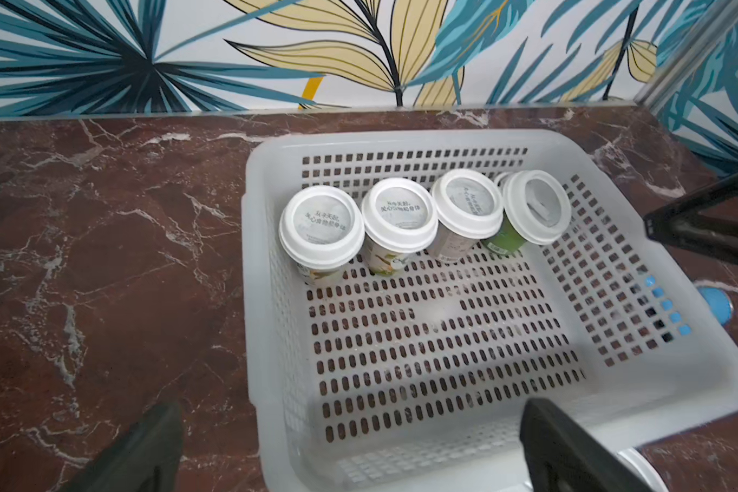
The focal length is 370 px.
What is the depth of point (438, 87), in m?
0.594
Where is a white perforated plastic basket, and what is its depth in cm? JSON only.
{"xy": [397, 371], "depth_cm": 32.3}
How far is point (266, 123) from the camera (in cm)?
49.5
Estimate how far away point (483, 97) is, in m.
0.635
